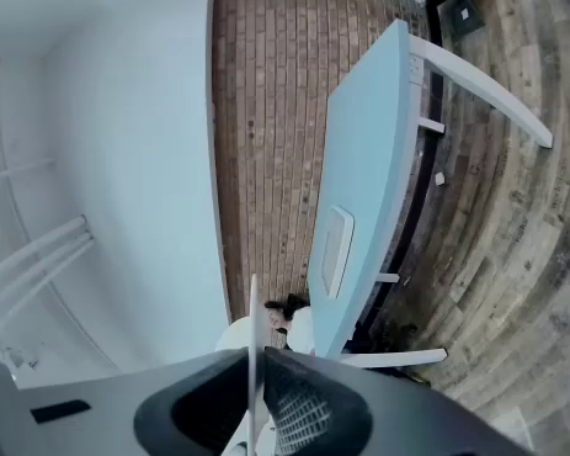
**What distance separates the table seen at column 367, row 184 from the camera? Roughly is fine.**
Close to 0.50 m.

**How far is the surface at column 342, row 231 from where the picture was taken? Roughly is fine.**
The depth is 0.61 m.

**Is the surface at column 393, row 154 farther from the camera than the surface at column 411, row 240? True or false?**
False

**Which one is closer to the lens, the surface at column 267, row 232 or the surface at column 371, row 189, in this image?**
The surface at column 371, row 189, I think.

